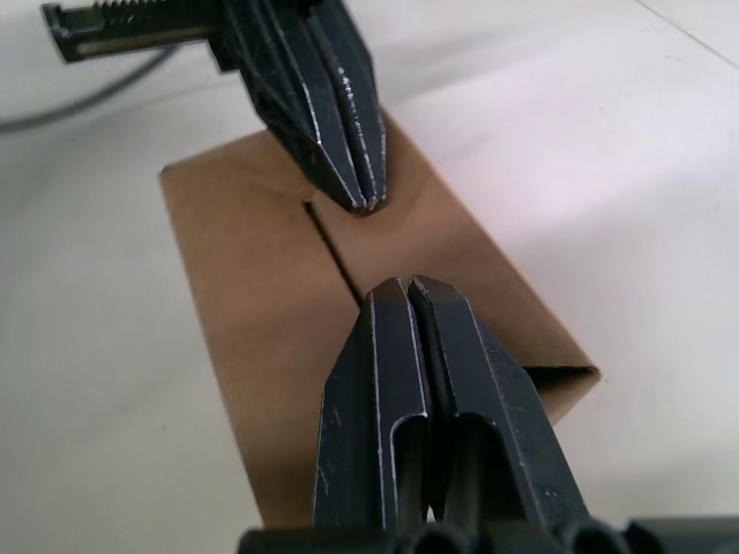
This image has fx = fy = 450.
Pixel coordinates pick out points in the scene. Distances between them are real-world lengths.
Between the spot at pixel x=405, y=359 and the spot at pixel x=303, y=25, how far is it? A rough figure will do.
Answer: 88 mm
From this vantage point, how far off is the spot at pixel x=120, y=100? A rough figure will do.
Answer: 215 mm
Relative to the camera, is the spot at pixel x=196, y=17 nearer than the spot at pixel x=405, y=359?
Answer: no
